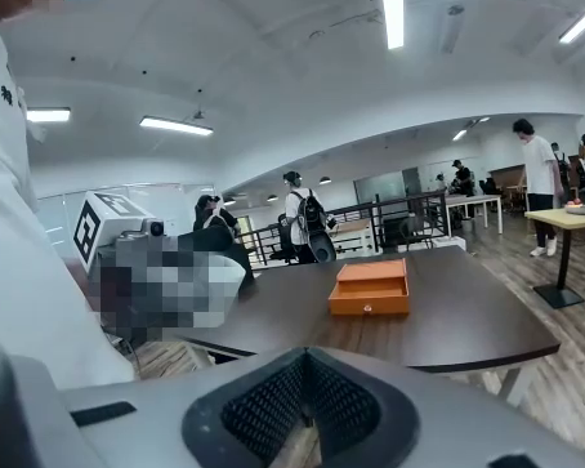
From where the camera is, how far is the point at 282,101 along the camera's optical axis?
3.407 m

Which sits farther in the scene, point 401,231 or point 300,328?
point 401,231

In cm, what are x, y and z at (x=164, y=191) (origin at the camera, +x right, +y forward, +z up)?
(-251.4, 348.1, 87.2)

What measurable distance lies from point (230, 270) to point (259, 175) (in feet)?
13.849

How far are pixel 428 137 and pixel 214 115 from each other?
15.657ft

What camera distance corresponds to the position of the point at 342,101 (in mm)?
3088

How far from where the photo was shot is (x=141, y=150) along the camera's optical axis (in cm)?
305.0

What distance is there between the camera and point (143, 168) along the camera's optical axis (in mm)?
3112

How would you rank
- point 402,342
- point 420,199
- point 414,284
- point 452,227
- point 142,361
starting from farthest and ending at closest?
point 452,227
point 420,199
point 142,361
point 414,284
point 402,342

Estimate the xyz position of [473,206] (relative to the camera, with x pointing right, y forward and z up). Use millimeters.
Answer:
(4573, 3830, 808)

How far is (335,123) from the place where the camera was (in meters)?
3.283

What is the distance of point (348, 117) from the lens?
3.181m

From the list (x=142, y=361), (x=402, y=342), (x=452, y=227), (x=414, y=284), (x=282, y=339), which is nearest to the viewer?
(x=402, y=342)

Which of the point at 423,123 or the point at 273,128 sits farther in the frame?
the point at 273,128

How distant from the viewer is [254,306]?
820 mm

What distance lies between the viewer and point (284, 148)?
3.771 meters

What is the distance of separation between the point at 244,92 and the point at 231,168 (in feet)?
5.310

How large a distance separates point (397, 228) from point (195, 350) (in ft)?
11.643

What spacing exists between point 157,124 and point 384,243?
13.599 ft

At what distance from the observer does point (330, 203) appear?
16.031 ft

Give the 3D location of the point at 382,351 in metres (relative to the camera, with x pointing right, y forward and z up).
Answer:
(0.203, 0.369, -0.265)

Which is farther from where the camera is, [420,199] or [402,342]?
[420,199]

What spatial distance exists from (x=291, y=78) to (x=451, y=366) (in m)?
4.090
